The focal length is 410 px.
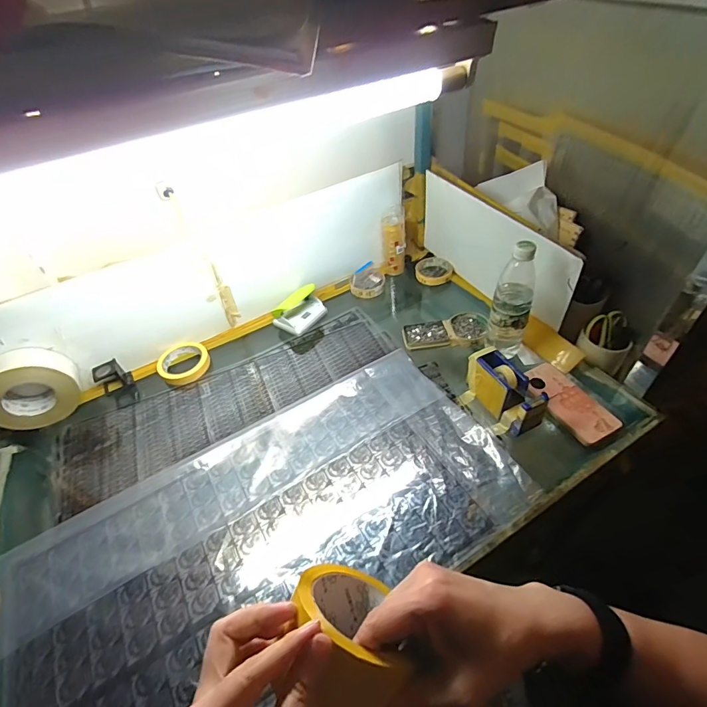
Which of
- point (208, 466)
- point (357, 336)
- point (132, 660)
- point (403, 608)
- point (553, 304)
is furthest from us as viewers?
point (357, 336)

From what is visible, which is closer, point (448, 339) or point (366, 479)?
point (366, 479)

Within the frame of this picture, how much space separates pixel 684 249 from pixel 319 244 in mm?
707

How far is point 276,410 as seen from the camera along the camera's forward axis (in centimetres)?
73.2

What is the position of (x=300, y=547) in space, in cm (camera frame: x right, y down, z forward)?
(-7.4, 26.8, 56.4)

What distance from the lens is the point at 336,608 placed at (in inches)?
12.96

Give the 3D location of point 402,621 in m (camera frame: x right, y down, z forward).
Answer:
(0.029, 0.161, 0.245)

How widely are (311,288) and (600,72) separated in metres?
0.622

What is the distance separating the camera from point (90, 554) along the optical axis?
23.01 inches

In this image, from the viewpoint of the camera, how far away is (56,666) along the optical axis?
1.624 feet

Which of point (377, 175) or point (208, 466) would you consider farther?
point (377, 175)

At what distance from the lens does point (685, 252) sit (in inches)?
24.17

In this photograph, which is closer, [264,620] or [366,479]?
[264,620]

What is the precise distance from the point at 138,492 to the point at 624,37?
989mm

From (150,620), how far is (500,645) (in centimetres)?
47.5

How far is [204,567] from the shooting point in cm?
55.4

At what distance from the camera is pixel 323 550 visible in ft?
1.829

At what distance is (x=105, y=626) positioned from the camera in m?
0.520

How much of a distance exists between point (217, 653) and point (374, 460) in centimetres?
41.1

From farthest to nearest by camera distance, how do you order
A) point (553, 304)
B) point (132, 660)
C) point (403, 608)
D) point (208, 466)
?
point (553, 304), point (208, 466), point (132, 660), point (403, 608)

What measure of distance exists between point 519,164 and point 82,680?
44.48 inches

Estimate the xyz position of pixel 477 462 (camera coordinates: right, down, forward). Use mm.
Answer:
(191, 168, 628)

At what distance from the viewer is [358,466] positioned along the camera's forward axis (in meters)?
0.643
